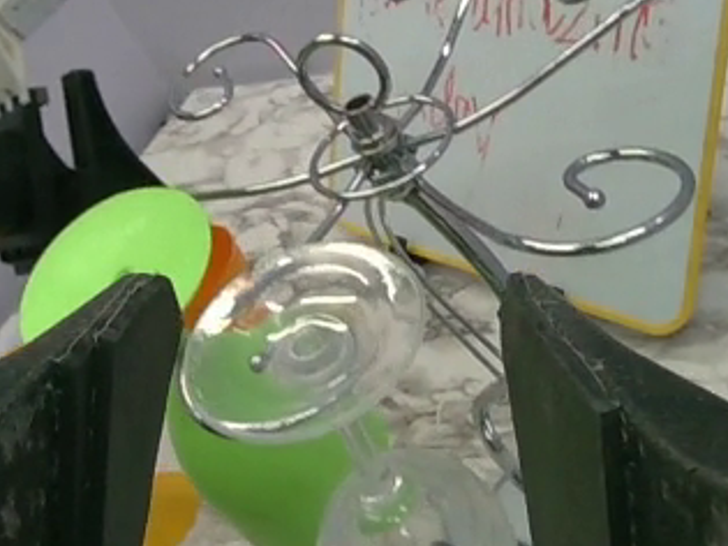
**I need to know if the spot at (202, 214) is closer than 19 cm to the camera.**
No.

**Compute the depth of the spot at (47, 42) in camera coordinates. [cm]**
104 cm.

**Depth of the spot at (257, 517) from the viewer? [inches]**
15 in.

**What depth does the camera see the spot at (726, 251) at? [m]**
0.64 m.

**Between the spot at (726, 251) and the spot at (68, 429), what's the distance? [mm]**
613 mm.

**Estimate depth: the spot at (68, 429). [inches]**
4 in.

